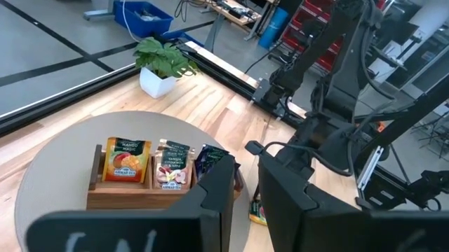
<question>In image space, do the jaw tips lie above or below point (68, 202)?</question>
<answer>The jaw tips appear above point (68, 202) in the picture.</answer>
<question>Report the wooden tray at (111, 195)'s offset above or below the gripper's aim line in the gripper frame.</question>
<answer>I'd say 5.6 in down.</answer>
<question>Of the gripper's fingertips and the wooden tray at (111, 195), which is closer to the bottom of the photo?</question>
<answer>The wooden tray at (111, 195) is nearer the bottom of the photo than the gripper's fingertips.</answer>
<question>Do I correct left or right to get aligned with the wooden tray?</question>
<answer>For the wooden tray, it's left.</answer>
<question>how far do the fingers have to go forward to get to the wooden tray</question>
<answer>The wooden tray: 6.6 in.</answer>
